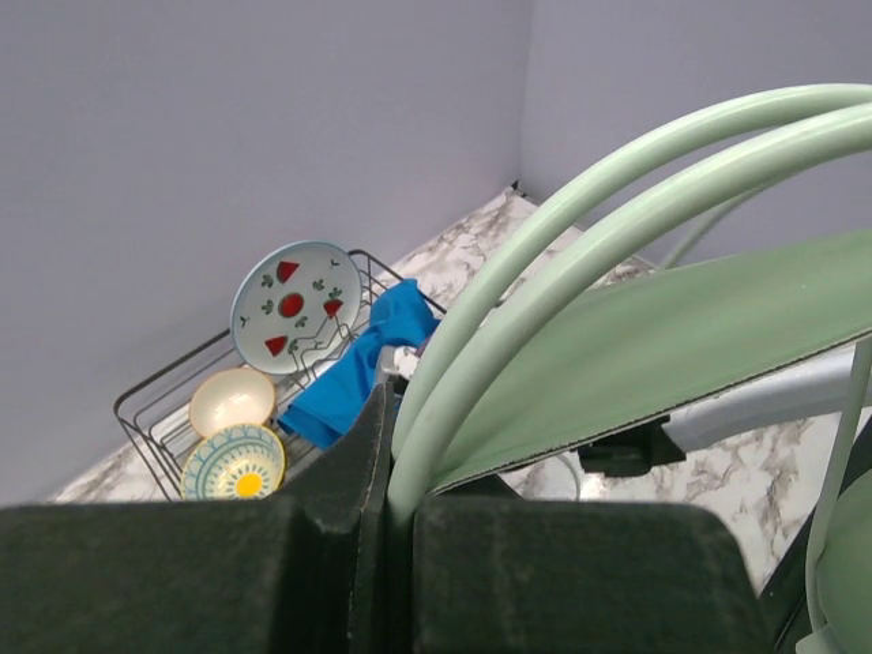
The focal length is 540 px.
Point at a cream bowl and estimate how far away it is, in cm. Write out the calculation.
Position in the image: (229, 401)
Endpoints: (188, 410), (275, 389)
Apparent size = sqrt((275 - 188)^2 + (410 - 389)^2) = 89 px
Real size ≈ 11.5 cm
Distance = focal length * real size / apparent size = 540 * 11.5 / 89 = 69.8 cm
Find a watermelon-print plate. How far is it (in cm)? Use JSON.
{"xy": [294, 303], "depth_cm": 75.1}
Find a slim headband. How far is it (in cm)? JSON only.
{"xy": [572, 259], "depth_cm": 6.9}
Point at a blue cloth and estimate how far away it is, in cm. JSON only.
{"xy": [357, 371], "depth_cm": 69.5}
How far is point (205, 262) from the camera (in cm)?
68.9
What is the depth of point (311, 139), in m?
0.70
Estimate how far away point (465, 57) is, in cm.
81.7
